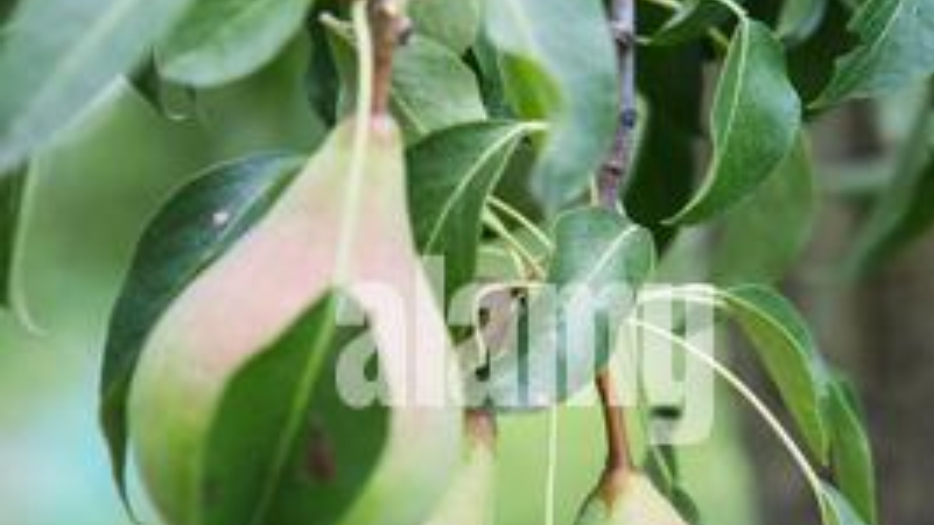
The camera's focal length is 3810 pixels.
Compute the depth of the pear at pixel <271, 302> in camera coordinates. (Unit: centimetres) Reply in plain English.
Answer: Approximately 71.3 centimeters.
To grasp the pear stem at pixel <613, 428>, what opening width is needed in centimetres? Reply in plain English.
Answer: It measures about 0.4 centimeters.
Camera distance of the pear stem at pixel <613, 428> in centimetres? Reply in plain English.
Answer: Roughly 81.6 centimeters from the viewpoint.
Looking at this picture, how long is the leaf at pixel <180, 267> in centimetres? Reply in plain English.
Answer: I'd say 7.7 centimeters.
